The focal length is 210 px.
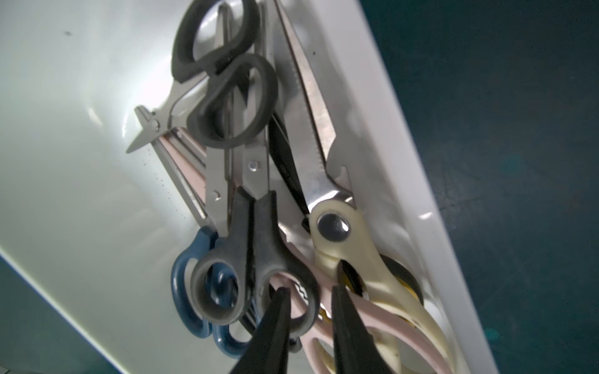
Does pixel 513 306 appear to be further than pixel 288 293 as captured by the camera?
Yes

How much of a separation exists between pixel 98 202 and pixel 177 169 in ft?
0.147

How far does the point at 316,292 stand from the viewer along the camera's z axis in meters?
0.092

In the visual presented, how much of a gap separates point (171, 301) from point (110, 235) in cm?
5.2

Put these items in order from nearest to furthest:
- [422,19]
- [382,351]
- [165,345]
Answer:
[422,19]
[382,351]
[165,345]

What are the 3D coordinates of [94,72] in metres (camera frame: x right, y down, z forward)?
(-0.105, -0.052, 0.105)

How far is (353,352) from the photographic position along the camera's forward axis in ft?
0.214

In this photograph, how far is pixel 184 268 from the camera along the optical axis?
13.0cm

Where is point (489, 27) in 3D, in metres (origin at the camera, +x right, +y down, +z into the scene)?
(0.069, -0.054, 0.077)

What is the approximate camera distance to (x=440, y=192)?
103 millimetres

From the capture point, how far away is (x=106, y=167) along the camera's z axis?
124mm

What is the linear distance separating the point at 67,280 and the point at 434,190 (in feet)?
0.598

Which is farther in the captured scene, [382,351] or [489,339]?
[489,339]

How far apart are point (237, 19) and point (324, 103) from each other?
5.4 cm

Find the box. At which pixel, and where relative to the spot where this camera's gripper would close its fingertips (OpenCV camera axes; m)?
[65, 162], offset (-0.123, -0.061, 0.013)

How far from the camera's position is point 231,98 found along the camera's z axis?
9.8 centimetres

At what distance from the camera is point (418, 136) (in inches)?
3.79

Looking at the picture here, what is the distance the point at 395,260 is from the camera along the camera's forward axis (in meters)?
0.114
